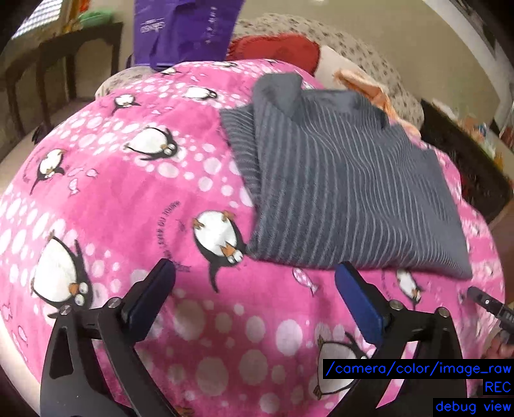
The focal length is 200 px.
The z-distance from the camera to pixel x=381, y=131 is 298 mm.
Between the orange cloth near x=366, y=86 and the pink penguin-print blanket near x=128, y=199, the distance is 876 mm.
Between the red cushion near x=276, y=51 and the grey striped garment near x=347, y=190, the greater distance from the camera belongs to the red cushion.
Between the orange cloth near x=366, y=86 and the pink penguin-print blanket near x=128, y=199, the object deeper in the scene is the orange cloth.
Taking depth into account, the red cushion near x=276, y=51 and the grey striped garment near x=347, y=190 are 819 mm apart.
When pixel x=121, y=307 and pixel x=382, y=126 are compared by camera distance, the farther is pixel x=382, y=126.
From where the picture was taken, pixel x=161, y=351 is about 77 mm away.
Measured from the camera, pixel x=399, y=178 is 200 mm away.
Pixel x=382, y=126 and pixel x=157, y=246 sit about 414 mm from each other.
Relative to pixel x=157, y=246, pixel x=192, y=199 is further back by 31 mm.
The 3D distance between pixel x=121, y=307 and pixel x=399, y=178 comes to 286 mm.
